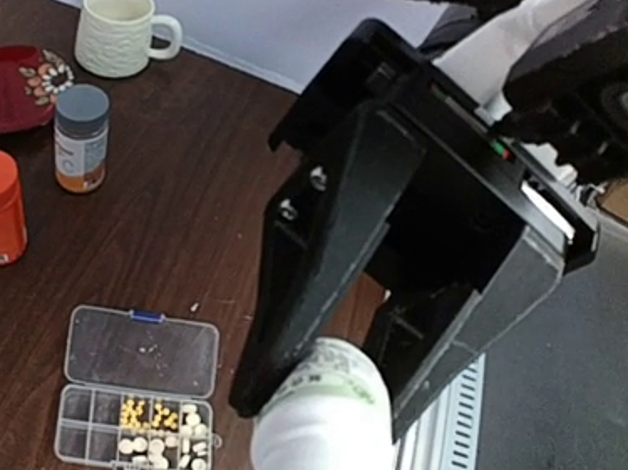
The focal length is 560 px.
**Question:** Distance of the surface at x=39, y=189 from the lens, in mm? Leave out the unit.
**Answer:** 540

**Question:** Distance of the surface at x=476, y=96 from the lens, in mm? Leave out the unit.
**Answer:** 153

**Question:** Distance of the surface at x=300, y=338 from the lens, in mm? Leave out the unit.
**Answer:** 126

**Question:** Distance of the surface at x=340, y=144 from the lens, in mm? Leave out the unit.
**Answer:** 139

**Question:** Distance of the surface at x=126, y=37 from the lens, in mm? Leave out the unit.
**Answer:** 624

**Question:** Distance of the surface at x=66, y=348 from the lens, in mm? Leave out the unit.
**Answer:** 458

